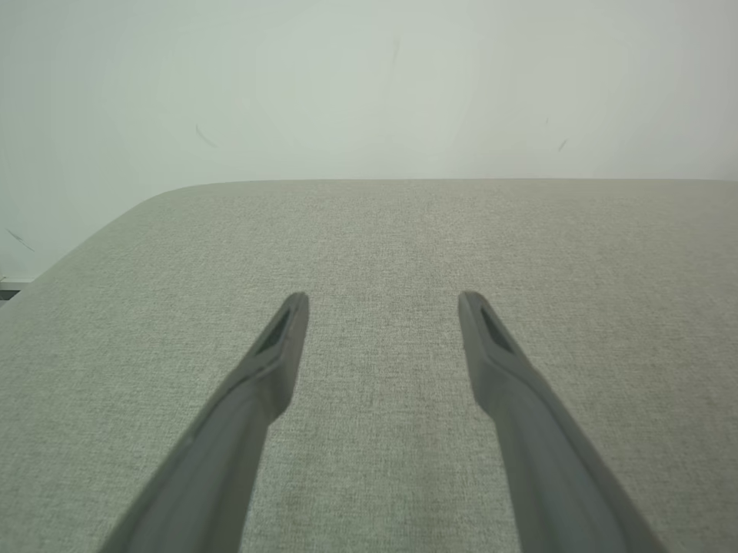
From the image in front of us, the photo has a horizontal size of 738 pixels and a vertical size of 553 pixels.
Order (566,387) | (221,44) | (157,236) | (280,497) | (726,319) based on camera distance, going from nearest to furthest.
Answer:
(280,497), (566,387), (726,319), (157,236), (221,44)

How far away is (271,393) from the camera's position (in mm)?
84

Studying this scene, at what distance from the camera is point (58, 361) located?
0.240 meters

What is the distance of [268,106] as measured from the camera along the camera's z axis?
62.2 centimetres

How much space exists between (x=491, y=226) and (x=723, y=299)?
173 mm

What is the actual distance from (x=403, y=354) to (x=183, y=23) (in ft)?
2.060

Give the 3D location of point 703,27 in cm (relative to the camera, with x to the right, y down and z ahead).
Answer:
(48.0, -36.1, 50.9)

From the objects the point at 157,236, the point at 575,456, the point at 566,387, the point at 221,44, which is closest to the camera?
the point at 575,456

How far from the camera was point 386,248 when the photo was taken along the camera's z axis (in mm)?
312

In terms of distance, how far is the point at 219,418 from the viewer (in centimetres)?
7.0

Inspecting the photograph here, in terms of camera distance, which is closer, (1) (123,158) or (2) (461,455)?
(2) (461,455)

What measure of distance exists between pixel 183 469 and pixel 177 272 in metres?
0.282

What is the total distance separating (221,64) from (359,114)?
0.228 metres

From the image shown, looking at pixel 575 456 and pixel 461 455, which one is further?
pixel 461 455

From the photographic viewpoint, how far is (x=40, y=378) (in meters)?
0.230

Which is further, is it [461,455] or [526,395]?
[461,455]

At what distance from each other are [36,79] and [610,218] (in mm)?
878

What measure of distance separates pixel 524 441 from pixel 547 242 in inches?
10.88

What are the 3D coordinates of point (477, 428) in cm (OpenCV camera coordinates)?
(5.5, 7.7, 18.4)

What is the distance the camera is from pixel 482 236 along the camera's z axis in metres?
0.319

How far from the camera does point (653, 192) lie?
39.8 centimetres

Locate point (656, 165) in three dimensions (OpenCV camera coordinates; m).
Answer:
(0.486, -0.189, 0.613)

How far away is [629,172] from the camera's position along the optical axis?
622 millimetres
